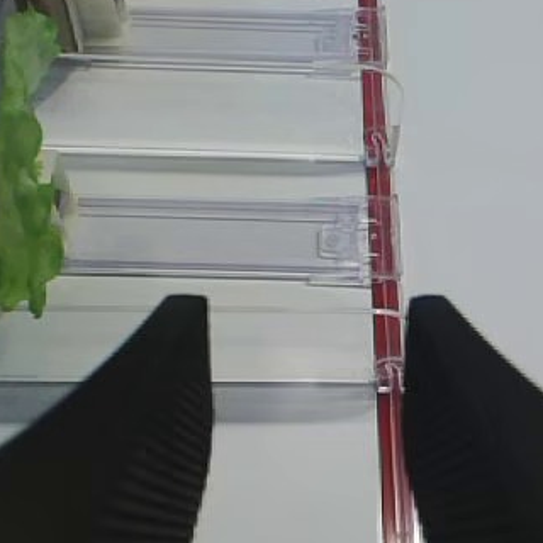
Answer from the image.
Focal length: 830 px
- how far to strafe and how far to raise or lower to aim at the red strip near column 397, row 504
- right by 1.2 in, down by 5.4 in
- How far is the red strip near column 397, row 504 beyond where the jaws currently end, along the gripper axis?
- around 4.4 in
